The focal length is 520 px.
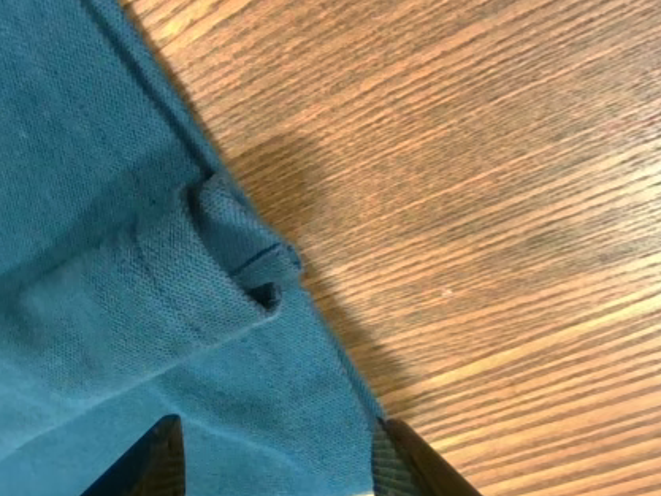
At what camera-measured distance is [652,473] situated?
177 mm

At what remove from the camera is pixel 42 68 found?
0.432 feet

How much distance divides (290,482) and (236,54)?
0.145 m

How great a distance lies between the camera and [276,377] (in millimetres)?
165

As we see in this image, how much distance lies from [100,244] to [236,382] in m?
0.062

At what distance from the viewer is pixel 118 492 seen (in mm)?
62

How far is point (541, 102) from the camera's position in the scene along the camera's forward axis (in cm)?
13.1

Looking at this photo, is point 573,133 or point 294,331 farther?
point 294,331

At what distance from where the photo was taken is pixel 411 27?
12.5cm

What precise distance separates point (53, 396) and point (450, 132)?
150mm

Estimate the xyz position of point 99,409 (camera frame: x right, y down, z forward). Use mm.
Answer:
(-83, 58, 177)

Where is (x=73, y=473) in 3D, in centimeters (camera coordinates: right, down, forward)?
(-10.1, 8.8, 19.2)

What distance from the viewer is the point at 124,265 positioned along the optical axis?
0.140m

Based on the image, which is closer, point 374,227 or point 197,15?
point 197,15

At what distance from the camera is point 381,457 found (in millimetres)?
91

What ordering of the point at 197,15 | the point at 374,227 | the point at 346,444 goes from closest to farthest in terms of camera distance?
1. the point at 197,15
2. the point at 374,227
3. the point at 346,444

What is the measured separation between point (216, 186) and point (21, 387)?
0.334 feet

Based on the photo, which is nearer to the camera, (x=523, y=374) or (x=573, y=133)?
(x=573, y=133)

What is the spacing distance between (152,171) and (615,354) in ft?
0.477

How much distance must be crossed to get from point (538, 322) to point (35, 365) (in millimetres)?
157

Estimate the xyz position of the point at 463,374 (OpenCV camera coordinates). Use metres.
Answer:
(0.041, 0.040, 0.165)

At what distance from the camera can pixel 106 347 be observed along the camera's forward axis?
0.153 metres

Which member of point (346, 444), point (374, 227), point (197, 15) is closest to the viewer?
point (197, 15)
